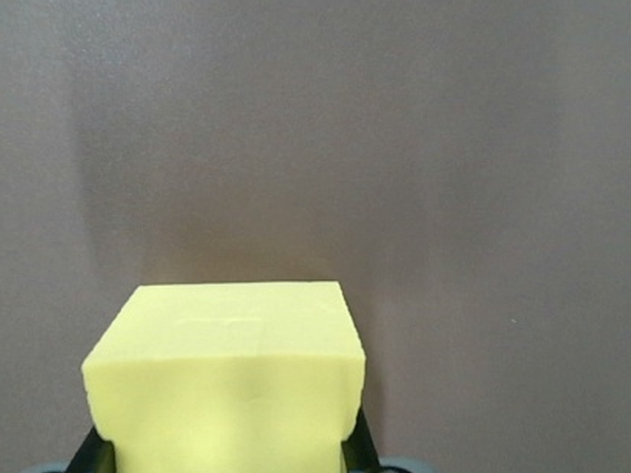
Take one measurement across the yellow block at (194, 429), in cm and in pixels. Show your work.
Real span ≈ 5.5 cm
Edge pixels: (97, 429), (350, 429)
Apparent span = 350 − 97 = 253 px
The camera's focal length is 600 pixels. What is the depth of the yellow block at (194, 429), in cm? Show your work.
Distance = focal length × real span ÷ apparent span = 600 × 5.5 ÷ 253 = 13.0 cm
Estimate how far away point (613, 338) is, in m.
0.193
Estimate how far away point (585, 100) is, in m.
0.182
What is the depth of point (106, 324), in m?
0.187
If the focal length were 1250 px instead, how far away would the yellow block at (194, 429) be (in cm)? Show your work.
Distance = focal length × real span ÷ apparent span = 1250 × 5.5 ÷ 253 = 27.2 cm
